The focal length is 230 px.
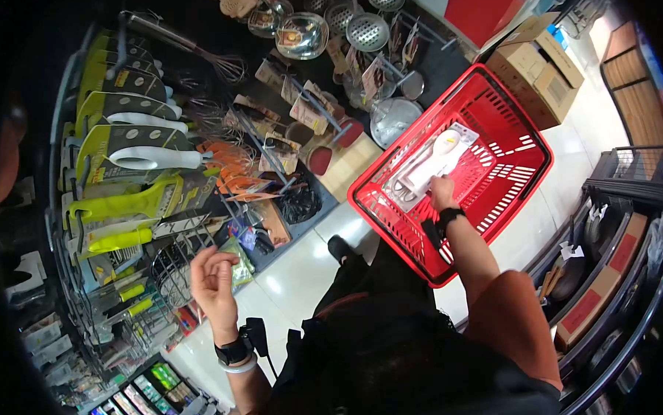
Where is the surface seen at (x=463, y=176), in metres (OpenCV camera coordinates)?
(0.434, -0.101, 0.651)

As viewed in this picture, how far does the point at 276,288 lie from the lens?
12.867 feet

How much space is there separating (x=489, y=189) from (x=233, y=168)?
2.265 feet

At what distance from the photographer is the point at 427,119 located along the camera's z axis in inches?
17.16

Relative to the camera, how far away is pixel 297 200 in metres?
1.036

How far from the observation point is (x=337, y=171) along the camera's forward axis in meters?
0.990

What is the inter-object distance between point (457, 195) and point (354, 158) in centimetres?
47.3

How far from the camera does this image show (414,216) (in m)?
0.689

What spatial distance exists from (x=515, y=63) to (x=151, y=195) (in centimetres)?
67.1

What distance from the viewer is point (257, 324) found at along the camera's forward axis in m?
0.309

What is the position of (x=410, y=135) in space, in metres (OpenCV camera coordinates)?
(0.170, -0.154, 0.453)

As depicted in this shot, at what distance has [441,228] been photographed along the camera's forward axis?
433mm

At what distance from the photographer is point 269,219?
3.723ft

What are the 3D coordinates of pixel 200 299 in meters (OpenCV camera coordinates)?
(-0.179, 0.126, 0.253)

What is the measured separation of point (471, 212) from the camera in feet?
1.843

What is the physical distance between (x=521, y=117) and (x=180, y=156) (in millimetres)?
657
